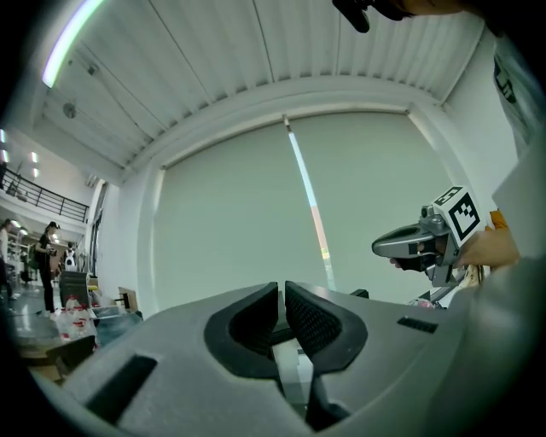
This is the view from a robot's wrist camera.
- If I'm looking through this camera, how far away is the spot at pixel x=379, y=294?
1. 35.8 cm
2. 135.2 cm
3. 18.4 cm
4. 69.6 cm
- 4
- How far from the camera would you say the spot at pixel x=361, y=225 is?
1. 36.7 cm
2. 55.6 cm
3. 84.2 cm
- 3
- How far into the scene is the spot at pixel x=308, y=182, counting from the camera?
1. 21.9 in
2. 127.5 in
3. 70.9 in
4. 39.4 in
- 4
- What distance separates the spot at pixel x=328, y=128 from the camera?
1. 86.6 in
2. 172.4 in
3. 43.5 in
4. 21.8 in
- 3
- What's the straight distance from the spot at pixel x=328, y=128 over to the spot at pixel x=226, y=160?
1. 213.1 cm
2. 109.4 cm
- 2
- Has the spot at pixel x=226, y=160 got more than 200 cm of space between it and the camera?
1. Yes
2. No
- 2
